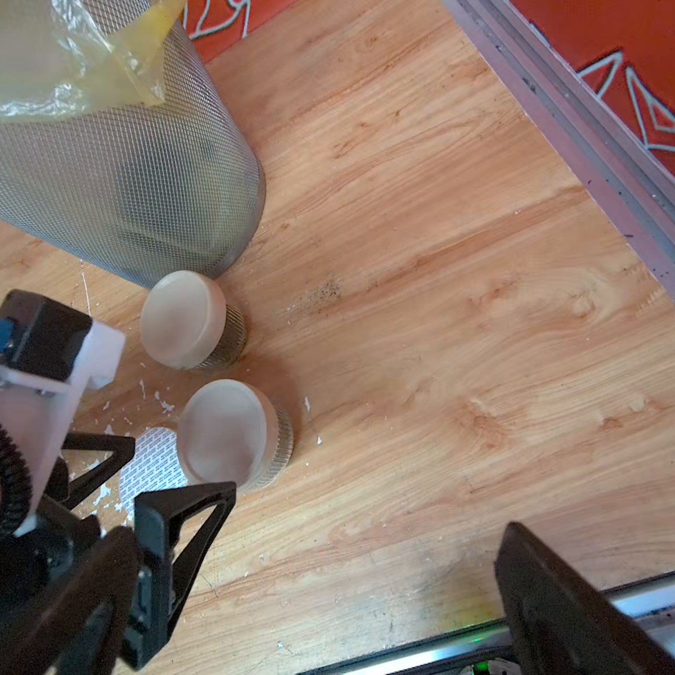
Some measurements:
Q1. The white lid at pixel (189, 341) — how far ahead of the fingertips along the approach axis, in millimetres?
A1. The white lid at pixel (189, 341) is 228 mm ahead.

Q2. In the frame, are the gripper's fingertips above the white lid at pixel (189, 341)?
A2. No.

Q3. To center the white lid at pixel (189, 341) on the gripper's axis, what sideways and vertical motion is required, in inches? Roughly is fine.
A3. The in-plane displacement from the gripper axis to the white lid at pixel (189, 341) amounts to 5 in to the left and 3 in down.

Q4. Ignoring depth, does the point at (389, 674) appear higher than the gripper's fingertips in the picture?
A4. No.

